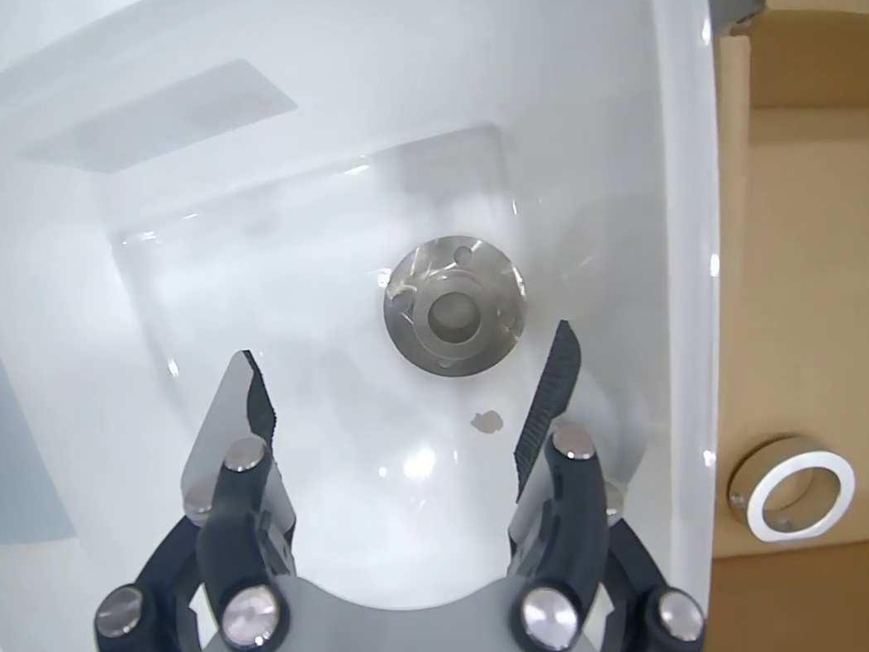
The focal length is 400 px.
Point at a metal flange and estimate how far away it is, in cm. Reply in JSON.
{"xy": [454, 312], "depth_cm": 17.1}
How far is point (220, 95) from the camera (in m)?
0.16
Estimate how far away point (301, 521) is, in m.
0.21
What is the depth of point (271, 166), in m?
0.16
